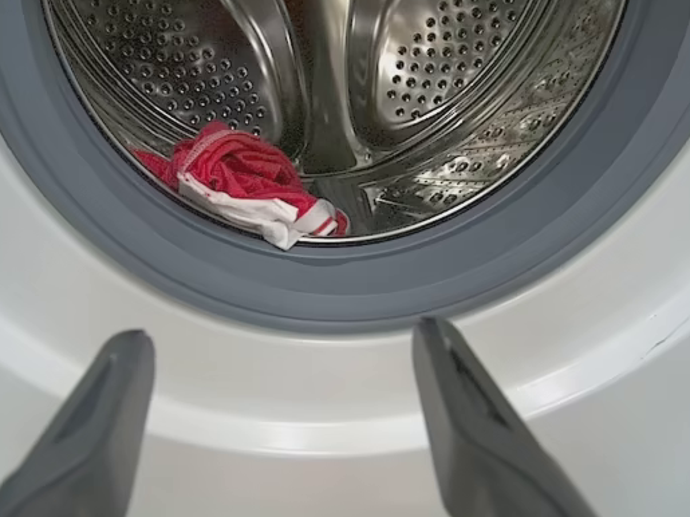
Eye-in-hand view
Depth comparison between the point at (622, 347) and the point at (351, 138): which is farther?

The point at (351, 138)

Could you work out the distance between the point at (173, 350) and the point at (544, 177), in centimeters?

About 21.3 centimetres

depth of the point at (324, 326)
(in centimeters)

About 34.4 centimetres

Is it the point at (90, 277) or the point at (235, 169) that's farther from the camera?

The point at (235, 169)

